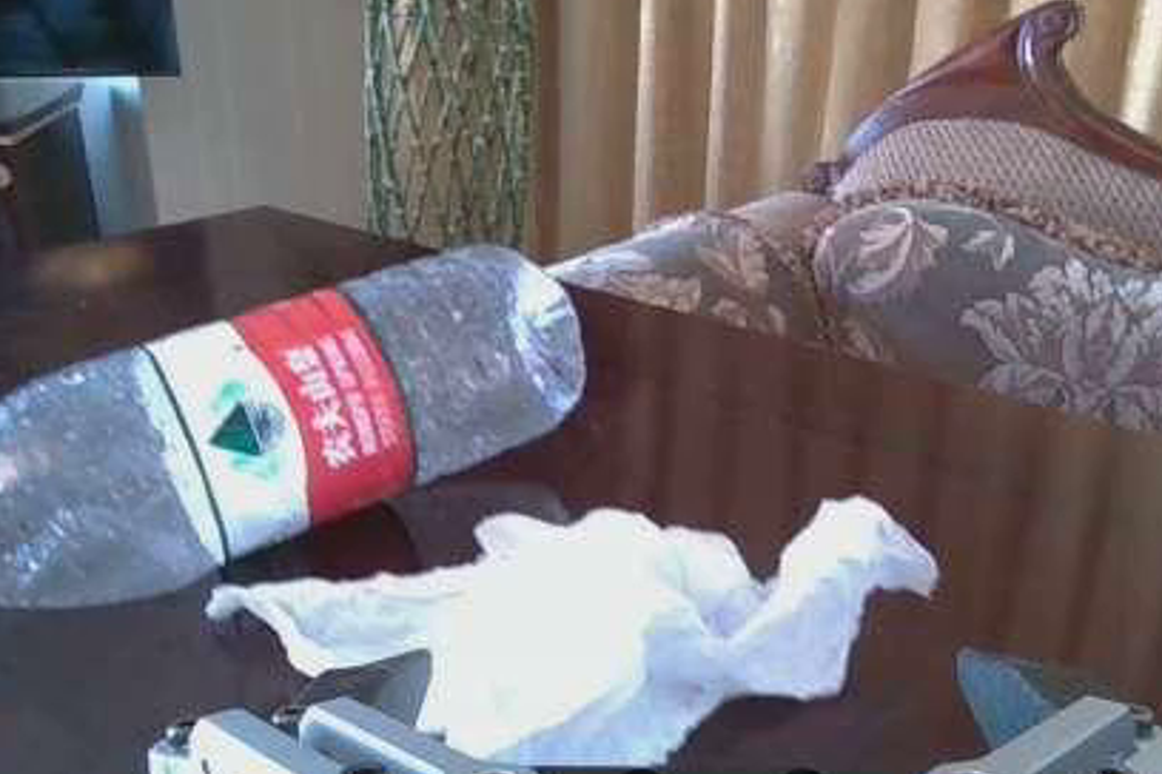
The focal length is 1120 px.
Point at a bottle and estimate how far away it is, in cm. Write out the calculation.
Location: (152, 462)
Edges: (147, 345), (216, 568)
Span in the image = sqrt((216 - 147)**2 + (568 - 345)**2) = 233 px
Real span ~ 6.2 cm
Distance = focal length * real span / span in the image = 1120 * 6.2 / 233 = 29.8 cm
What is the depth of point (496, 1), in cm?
194.0
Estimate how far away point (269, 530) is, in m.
0.301
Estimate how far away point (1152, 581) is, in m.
0.309
